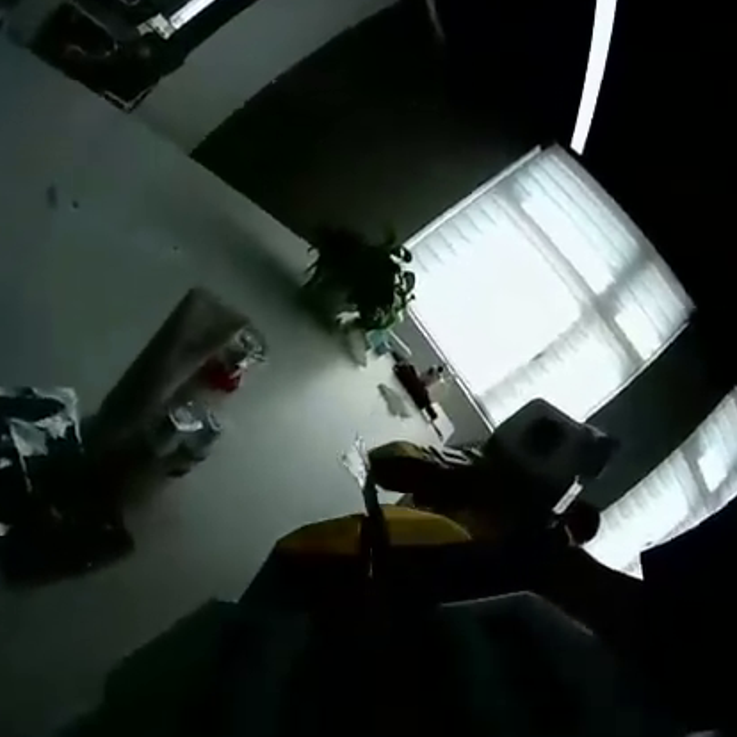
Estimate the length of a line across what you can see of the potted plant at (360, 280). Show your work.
Physical size ~ 29.3 cm
Edges: (352, 328), (367, 240)
Size in pixels = sqrt((367 - 352)**2 + (328 - 240)**2) = 89 px
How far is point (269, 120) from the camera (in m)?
2.777
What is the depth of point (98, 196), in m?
0.470
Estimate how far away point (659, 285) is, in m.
2.097
